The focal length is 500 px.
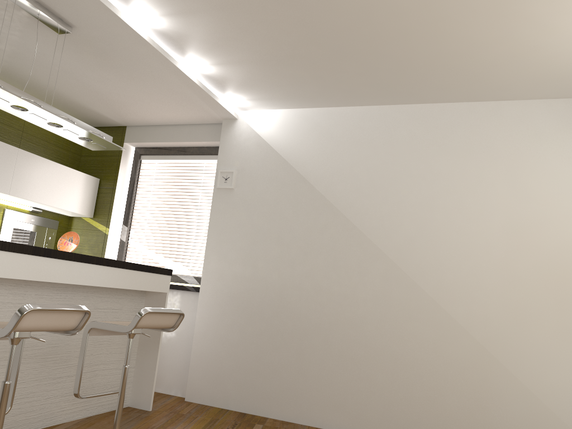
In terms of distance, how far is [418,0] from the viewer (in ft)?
9.33

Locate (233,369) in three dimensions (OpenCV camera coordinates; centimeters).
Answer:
(-46, 136, 435)

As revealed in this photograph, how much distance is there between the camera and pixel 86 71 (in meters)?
4.11

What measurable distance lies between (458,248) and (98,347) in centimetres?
285

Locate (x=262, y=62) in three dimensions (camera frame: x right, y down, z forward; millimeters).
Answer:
(-178, -1168, 3800)

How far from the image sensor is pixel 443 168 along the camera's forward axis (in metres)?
4.06

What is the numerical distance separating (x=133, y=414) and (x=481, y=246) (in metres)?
2.98

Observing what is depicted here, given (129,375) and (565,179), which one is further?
(129,375)

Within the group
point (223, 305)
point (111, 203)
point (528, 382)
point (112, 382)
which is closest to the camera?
point (528, 382)

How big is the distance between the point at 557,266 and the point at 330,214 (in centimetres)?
179

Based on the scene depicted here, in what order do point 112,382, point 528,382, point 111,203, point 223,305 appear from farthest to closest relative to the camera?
point 111,203, point 223,305, point 112,382, point 528,382

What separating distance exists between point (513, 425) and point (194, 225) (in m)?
3.32

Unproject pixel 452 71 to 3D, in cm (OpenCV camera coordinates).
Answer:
(122, -105, 362)

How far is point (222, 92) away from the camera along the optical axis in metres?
4.46

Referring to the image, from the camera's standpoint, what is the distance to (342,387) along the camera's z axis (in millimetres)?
4001

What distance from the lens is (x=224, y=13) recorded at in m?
3.19

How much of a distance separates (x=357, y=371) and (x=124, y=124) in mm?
3522

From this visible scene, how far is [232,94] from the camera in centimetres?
447

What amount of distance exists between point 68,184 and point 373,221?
307cm

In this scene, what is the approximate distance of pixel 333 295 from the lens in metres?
4.17

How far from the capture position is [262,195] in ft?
15.0

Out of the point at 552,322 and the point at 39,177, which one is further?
the point at 39,177

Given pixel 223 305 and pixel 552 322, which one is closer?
pixel 552 322
